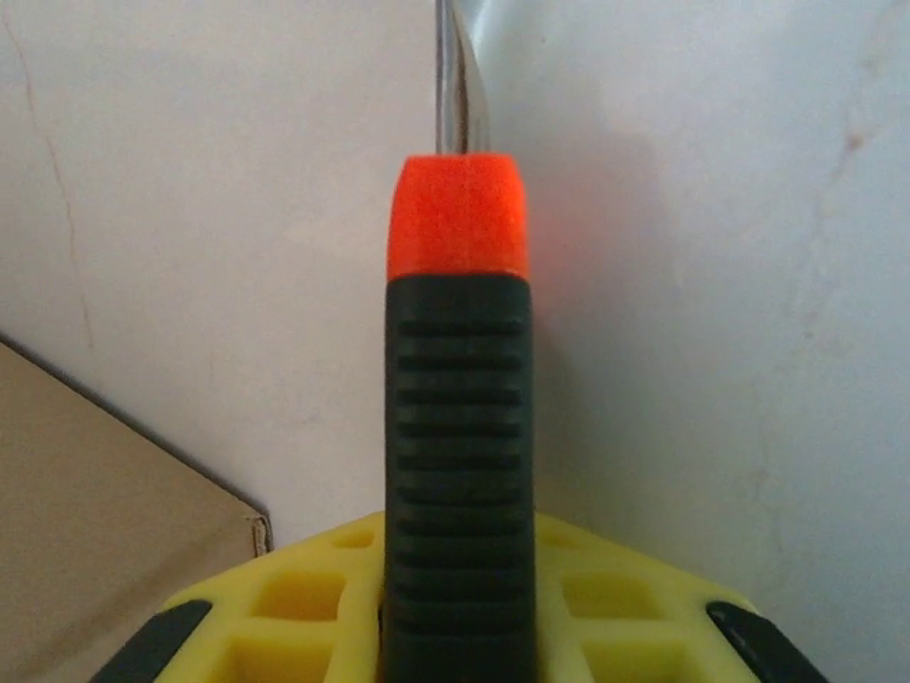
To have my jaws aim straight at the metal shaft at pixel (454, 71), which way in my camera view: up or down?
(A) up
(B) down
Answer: (A)
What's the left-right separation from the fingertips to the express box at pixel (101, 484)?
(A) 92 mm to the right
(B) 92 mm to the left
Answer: (B)
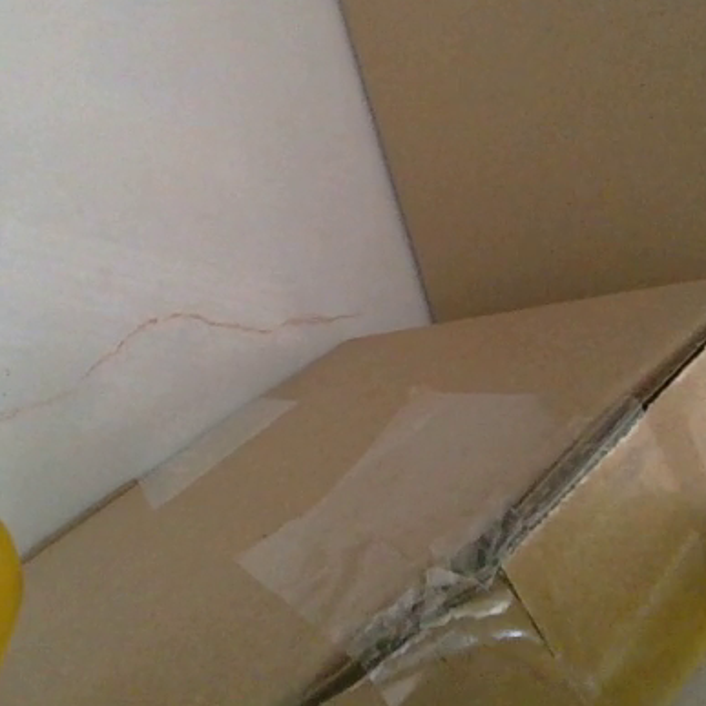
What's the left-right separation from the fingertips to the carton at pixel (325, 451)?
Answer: 9 mm to the left
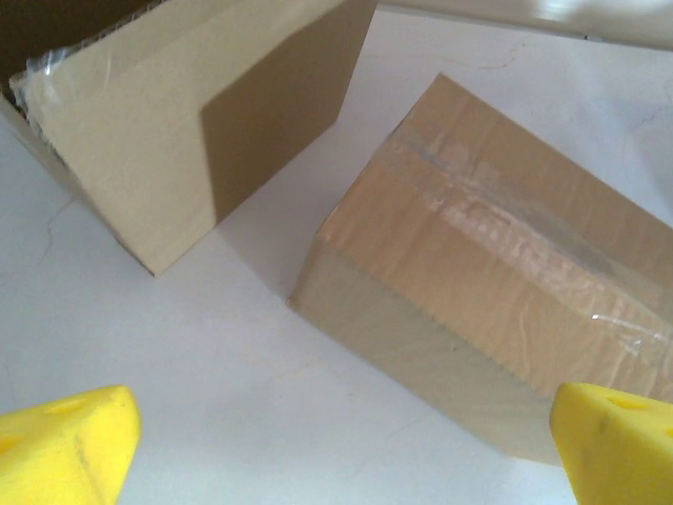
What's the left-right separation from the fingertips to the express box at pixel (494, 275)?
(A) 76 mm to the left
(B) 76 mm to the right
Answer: (B)
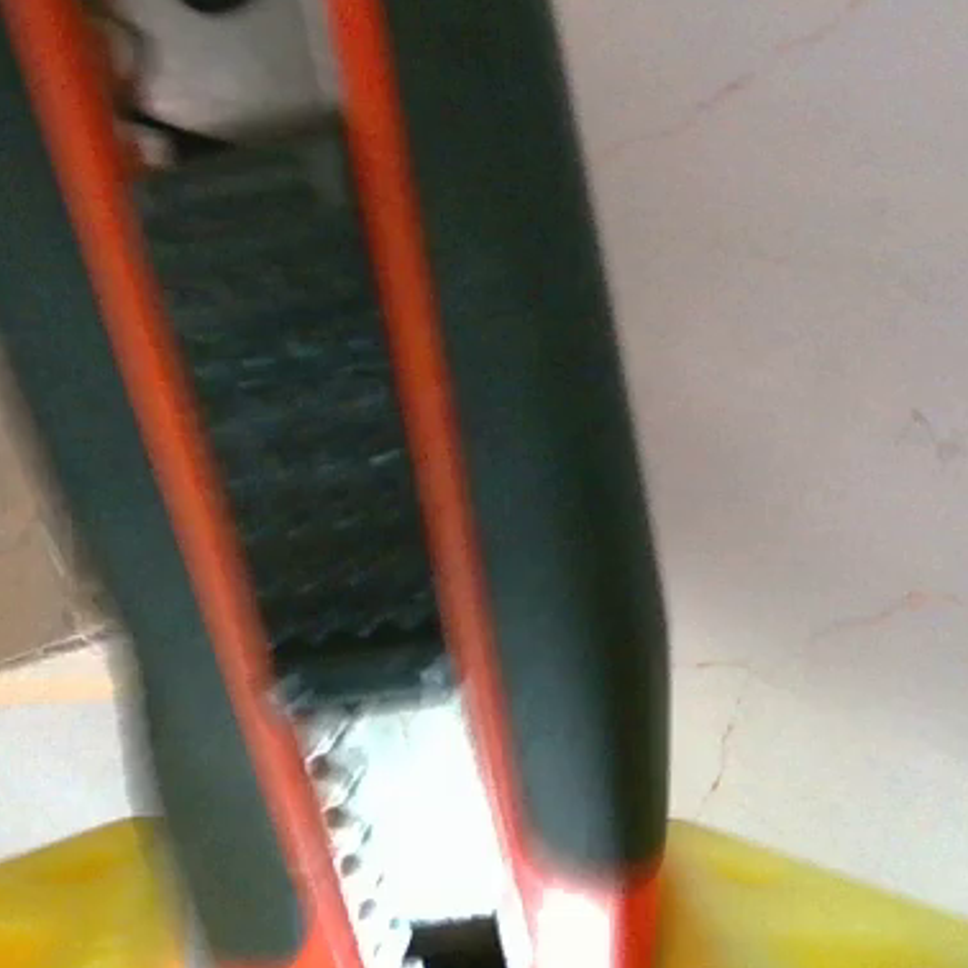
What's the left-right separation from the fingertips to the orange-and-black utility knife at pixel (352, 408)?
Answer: 4 mm to the left
